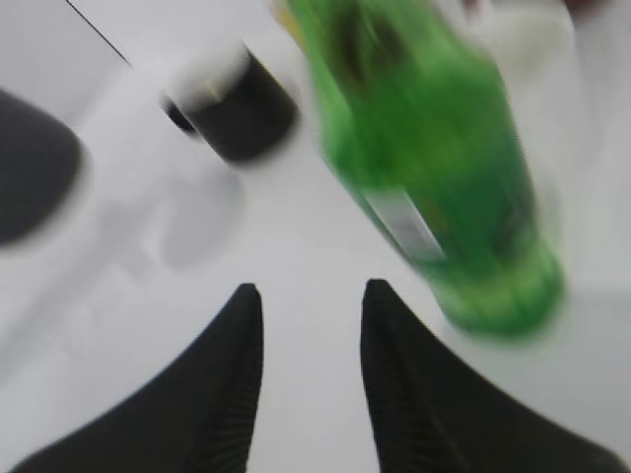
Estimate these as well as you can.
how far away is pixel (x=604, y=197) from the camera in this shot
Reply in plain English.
From the lens, pixel (x=604, y=197) is about 20.6 cm away.

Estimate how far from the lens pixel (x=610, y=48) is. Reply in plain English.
Pixel (x=610, y=48) is at a depth of 24.1 cm.

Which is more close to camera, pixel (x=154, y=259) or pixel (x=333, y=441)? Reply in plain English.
Of pixel (x=154, y=259) and pixel (x=333, y=441), nearest the camera position is pixel (x=333, y=441).

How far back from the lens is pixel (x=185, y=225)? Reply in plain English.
Looking through the camera, pixel (x=185, y=225) is about 32.5 cm away.

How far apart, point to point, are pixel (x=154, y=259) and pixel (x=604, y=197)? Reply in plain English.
The distance of pixel (x=154, y=259) from pixel (x=604, y=197) is about 26.4 cm.

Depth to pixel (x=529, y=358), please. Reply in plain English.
The range from the camera to pixel (x=529, y=358) is 18.9 cm.

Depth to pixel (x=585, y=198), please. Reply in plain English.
Measured from the camera, pixel (x=585, y=198) is 21.0 cm away.

